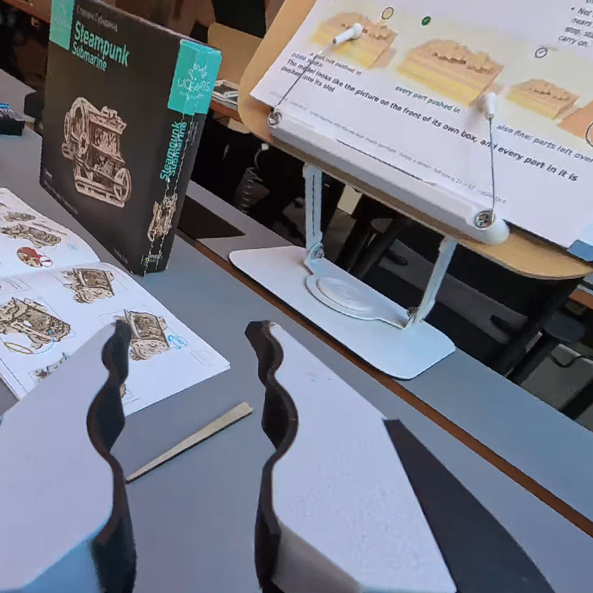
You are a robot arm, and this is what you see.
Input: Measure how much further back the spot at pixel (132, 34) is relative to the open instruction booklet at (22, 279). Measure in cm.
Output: 4.6
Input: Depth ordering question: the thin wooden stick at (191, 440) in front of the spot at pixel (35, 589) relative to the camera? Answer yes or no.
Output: No.
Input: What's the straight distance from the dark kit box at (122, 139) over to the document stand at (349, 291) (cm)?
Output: 27.2
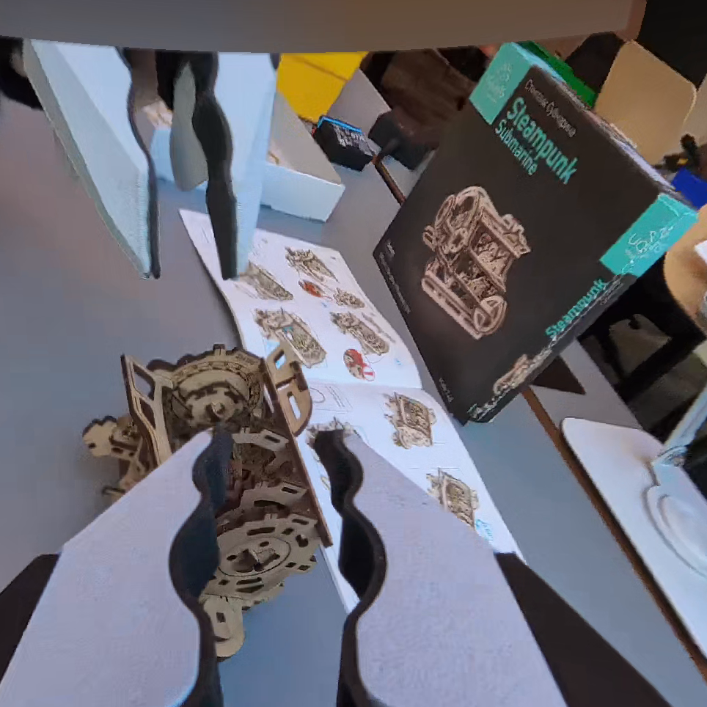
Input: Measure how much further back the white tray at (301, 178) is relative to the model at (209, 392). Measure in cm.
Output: 28.0
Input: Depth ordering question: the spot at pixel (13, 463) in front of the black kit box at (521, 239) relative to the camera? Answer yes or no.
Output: Yes.
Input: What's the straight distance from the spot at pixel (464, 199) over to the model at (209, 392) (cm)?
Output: 29.9
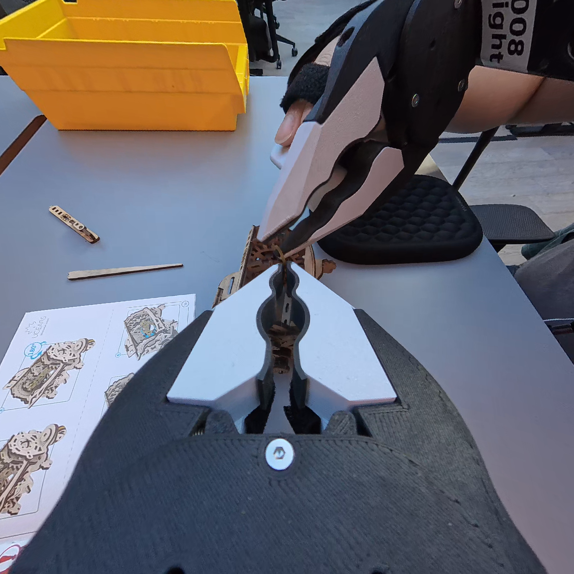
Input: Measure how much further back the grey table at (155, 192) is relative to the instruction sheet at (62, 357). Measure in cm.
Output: 10.7
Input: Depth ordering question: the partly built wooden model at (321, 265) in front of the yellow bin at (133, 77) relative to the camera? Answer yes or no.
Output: Yes.
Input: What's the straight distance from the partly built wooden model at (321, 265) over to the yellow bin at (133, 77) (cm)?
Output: 35.2
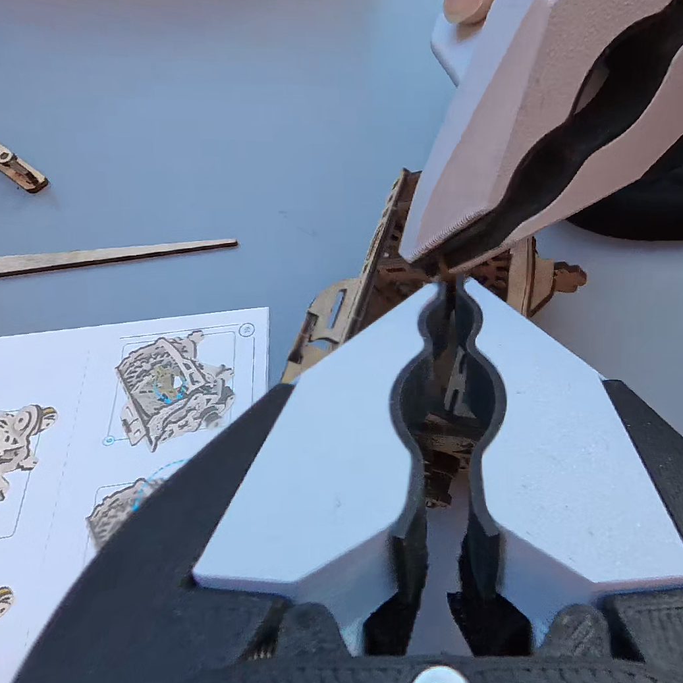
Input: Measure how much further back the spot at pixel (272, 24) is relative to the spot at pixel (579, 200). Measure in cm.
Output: 19.0
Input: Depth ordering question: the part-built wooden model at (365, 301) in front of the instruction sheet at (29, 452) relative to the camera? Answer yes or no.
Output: Yes.
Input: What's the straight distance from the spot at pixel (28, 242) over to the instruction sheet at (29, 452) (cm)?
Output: 10.0
